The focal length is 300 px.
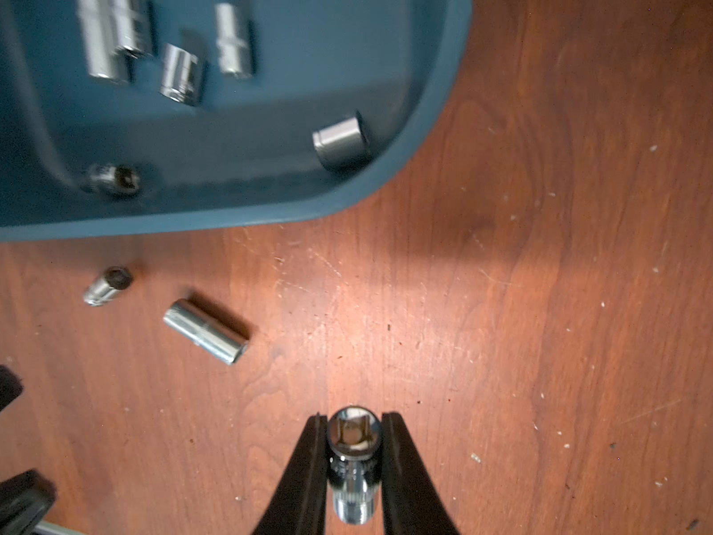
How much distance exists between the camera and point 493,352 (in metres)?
0.154

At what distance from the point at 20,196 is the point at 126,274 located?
5.9cm

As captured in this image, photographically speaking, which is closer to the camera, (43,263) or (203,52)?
(203,52)

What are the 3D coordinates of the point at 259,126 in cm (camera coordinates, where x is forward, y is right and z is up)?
(14.7, -4.8, 6.4)

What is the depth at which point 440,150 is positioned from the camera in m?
0.135

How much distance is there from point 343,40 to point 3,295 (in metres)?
0.288

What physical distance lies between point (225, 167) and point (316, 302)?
0.081 m

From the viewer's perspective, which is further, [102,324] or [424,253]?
[102,324]

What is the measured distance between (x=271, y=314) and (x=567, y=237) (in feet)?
0.510

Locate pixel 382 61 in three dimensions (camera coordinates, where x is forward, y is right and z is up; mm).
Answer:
(129, 11, 83)

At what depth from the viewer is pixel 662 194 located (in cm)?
12.2

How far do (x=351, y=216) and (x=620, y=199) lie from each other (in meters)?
0.118

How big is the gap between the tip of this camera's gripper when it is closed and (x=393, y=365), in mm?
74

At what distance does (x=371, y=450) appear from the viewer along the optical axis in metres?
0.076

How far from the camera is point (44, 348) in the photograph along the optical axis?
0.225 metres

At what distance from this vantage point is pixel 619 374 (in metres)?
0.144

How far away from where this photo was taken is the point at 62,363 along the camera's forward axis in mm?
225

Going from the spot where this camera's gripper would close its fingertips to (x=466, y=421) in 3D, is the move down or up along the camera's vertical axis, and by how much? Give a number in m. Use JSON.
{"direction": "down", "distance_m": 0.030}

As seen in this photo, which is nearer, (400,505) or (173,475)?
(400,505)

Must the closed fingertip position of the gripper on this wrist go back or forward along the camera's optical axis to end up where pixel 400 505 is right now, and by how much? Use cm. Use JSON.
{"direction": "back", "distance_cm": 3.0}

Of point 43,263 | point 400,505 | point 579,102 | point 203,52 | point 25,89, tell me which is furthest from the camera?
point 43,263

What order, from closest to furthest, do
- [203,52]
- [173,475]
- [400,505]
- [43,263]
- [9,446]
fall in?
1. [400,505]
2. [203,52]
3. [43,263]
4. [173,475]
5. [9,446]

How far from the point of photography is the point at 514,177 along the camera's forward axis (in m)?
0.132

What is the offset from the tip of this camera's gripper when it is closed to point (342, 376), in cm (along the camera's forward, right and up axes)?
(8.0, -1.0, -0.9)

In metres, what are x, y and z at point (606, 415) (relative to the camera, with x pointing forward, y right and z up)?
(0.150, 0.126, -0.069)

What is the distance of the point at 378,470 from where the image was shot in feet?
0.260

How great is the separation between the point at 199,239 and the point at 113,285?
0.062m
